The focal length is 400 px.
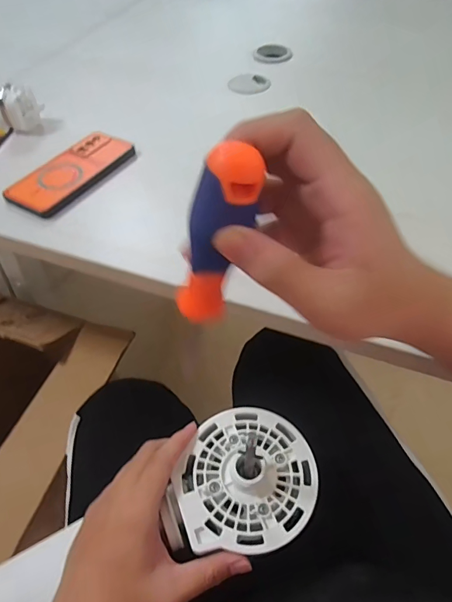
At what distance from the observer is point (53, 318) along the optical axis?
686 millimetres

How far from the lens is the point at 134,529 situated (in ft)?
0.99

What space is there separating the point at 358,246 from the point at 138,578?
0.28 m

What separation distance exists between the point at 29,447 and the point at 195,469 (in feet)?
1.06

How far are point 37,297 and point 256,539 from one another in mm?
730

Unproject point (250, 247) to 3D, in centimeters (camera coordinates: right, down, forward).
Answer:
(1.1, -2.4, 18.4)

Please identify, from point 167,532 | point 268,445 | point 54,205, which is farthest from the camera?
point 54,205

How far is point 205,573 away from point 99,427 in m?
0.26

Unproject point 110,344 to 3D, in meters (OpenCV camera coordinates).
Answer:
(-0.194, 0.073, 0.678)

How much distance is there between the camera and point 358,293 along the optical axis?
0.20 m

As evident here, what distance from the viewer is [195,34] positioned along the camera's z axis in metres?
0.90

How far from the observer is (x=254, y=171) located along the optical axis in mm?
178

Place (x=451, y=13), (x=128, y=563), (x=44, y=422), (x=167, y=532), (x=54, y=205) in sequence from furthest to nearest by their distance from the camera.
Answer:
(x=451, y=13) → (x=44, y=422) → (x=54, y=205) → (x=167, y=532) → (x=128, y=563)

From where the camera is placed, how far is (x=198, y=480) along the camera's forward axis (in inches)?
13.61

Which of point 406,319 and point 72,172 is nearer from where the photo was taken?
point 406,319

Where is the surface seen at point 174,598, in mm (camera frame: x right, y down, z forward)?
(-37, 216, 293)

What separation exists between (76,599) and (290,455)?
19.3 cm

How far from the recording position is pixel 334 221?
0.19 metres

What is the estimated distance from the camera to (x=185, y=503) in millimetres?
330

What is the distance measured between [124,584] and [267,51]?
0.82m

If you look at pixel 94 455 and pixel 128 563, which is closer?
pixel 128 563

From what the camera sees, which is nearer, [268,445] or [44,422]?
[268,445]

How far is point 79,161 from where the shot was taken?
1.712 ft
